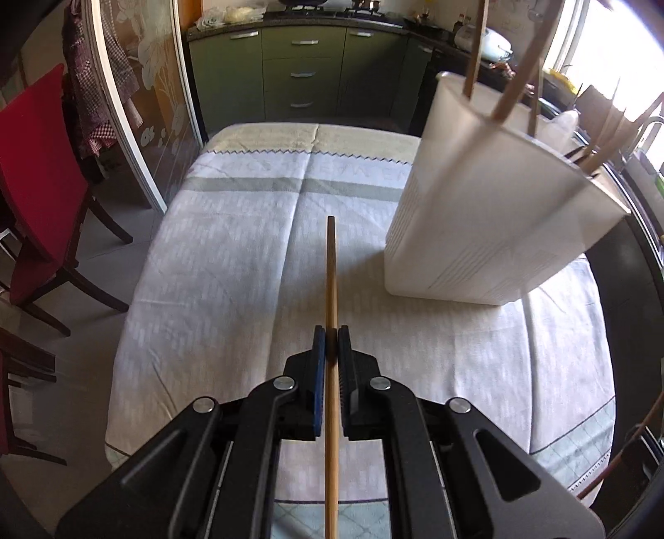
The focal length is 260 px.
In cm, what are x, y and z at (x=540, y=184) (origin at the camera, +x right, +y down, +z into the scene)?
(9.3, -3.9, 7.9)

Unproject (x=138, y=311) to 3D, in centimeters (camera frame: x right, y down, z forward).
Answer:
(-16.9, 3.6, 17.7)

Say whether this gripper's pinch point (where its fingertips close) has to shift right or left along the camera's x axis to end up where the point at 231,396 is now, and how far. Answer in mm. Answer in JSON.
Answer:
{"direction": "left", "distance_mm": 70}

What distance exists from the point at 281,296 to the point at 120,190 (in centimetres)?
175.3

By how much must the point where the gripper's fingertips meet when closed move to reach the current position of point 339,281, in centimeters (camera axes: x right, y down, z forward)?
(0.8, -2.7, 7.8)

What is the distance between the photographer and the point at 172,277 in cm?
19.7

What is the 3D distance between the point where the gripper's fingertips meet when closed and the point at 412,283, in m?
0.084

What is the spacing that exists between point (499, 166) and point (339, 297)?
150 mm

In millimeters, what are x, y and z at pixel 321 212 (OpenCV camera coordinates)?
(-9, -58, 242)

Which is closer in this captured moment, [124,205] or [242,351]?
[242,351]

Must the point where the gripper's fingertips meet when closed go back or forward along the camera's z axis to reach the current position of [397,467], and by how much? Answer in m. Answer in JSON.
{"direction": "back", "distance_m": 0.084}

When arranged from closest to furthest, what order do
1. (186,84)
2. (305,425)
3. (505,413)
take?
(305,425), (505,413), (186,84)

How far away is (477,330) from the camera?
0.194m

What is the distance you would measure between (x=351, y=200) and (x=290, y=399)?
21.4 cm

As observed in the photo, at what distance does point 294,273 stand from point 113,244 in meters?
1.400

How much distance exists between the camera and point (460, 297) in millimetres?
194

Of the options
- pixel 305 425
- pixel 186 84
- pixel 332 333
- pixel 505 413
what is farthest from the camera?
pixel 186 84

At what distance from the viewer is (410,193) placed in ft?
0.488

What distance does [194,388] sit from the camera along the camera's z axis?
0.511ft

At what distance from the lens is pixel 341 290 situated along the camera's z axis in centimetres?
20.5

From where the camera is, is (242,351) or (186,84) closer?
(242,351)

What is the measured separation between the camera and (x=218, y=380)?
0.161 metres

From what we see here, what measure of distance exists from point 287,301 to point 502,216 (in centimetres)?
15.9

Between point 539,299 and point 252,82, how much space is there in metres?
1.621

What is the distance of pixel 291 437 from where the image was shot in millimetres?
69

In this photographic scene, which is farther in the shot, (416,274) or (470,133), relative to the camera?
(416,274)

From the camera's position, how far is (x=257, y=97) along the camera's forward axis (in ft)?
4.082
